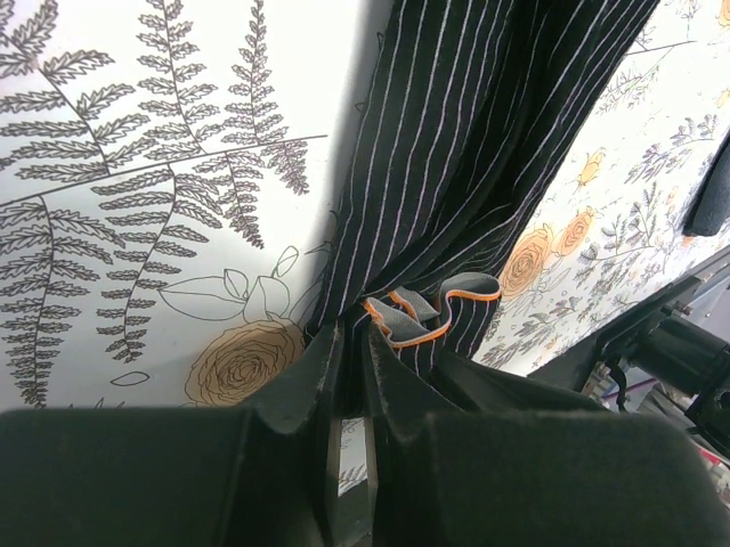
From the hand's current position, the underwear at (478, 137) is to the right.
The z-distance from the camera to the underwear at (478, 137) is 5.5 inches.
